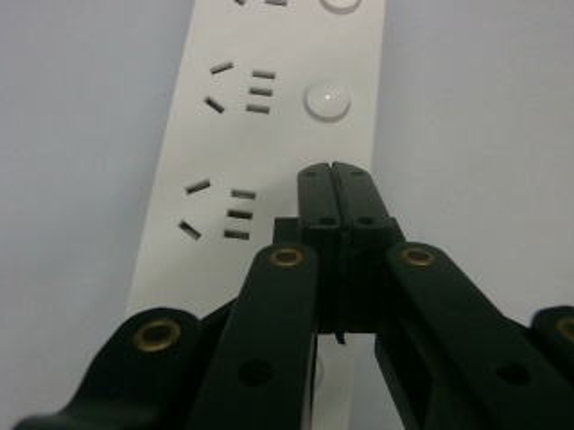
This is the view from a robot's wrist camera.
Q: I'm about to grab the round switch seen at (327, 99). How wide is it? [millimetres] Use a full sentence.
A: For the round switch seen at (327, 99), the width is 15 millimetres.
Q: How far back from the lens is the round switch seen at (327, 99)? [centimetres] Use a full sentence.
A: The round switch seen at (327, 99) is at a depth of 13.4 centimetres.
